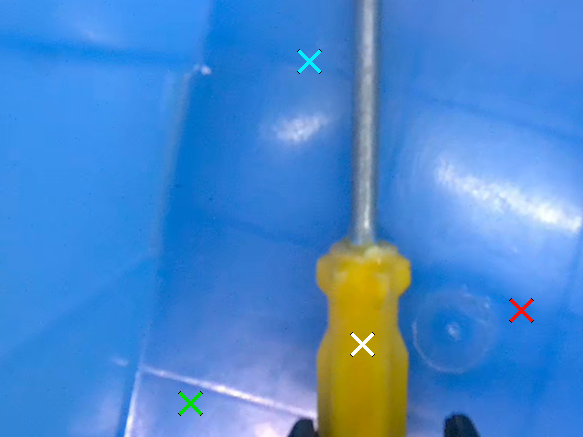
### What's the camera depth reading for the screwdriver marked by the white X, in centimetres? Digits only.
9.0

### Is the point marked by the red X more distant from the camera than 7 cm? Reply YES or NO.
YES.

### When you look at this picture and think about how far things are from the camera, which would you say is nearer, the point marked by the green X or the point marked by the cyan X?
point marked by the cyan X

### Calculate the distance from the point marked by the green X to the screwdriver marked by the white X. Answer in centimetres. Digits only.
5.0

